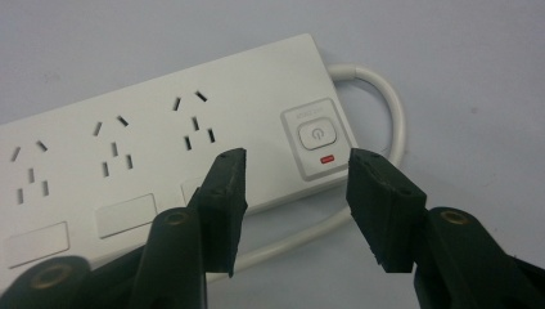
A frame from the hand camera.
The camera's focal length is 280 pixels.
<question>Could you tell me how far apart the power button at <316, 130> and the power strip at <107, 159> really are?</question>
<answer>4.2 inches</answer>
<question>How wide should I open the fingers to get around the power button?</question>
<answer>0.7 inches</answer>
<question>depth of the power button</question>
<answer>5.5 inches</answer>
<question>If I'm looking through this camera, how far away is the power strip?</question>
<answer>5.6 inches</answer>
